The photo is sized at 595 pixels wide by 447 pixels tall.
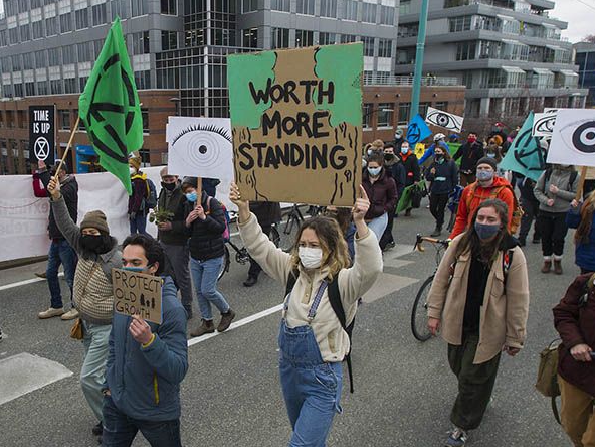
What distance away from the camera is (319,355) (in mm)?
3097

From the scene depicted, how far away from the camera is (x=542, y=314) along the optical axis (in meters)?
7.23

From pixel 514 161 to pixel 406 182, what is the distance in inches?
96.0

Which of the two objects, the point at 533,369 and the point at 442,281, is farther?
the point at 533,369

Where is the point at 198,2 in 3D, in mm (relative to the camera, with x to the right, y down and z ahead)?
(-9684, -21509, 48962)

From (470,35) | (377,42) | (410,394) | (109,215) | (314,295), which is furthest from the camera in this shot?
(470,35)

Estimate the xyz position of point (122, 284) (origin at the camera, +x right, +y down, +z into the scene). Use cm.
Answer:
(-97, 33, 274)

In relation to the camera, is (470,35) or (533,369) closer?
(533,369)

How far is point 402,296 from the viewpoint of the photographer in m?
7.70

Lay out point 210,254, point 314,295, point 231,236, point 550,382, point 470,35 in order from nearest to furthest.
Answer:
1. point 314,295
2. point 550,382
3. point 210,254
4. point 231,236
5. point 470,35

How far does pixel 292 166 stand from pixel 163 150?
142ft

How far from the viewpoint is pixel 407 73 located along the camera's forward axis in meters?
75.0

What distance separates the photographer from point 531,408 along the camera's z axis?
490cm

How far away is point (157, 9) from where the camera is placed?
48.0 m

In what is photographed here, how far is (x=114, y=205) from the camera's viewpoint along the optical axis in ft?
30.5

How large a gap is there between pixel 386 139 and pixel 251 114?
5685 cm

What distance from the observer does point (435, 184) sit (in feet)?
36.5

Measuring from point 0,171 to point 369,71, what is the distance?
154ft

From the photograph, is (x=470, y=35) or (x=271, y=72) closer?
(x=271, y=72)

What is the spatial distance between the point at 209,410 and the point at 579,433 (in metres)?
2.77

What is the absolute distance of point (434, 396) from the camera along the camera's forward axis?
5.03m

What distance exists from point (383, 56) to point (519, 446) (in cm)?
5996

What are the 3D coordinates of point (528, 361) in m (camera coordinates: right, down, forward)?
(2.37, 1.44, 5.82)
